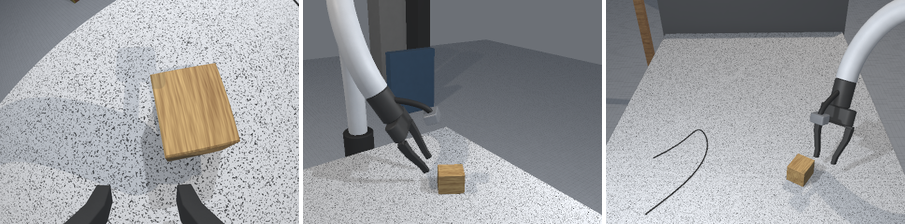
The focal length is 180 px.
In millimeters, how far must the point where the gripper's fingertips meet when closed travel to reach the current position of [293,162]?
148

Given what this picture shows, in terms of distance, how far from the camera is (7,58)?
1.255 metres

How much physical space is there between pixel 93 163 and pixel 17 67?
1492 millimetres

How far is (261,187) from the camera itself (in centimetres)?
13.6

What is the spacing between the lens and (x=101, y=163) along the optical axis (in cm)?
16.4

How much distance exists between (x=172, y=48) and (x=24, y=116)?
0.200 metres

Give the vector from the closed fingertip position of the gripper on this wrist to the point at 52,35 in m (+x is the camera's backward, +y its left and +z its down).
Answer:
(-1.111, 0.770, -0.665)

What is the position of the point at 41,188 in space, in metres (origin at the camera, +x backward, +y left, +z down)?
(-0.162, 0.117, 0.083)

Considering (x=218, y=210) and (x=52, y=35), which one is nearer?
(x=218, y=210)

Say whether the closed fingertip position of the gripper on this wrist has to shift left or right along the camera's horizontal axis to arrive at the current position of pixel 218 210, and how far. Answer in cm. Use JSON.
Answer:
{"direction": "right", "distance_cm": 6.5}

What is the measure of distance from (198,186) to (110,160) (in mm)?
83

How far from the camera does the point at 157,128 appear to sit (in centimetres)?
16.8

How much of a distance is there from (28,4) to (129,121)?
232.1 centimetres

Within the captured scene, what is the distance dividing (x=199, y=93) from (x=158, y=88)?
1.12 inches

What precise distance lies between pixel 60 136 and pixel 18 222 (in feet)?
0.418

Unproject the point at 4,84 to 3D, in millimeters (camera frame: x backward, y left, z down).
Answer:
(-1151, 1183, -224)

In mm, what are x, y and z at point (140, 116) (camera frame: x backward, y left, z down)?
(-174, 9, 4)

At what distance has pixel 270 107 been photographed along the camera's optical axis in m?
0.159

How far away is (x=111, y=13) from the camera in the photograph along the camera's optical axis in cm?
22.9

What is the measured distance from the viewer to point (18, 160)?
17.6cm

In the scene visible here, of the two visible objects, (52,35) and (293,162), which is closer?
(293,162)

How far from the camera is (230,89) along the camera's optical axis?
17.0 cm

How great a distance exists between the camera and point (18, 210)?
0.513 feet
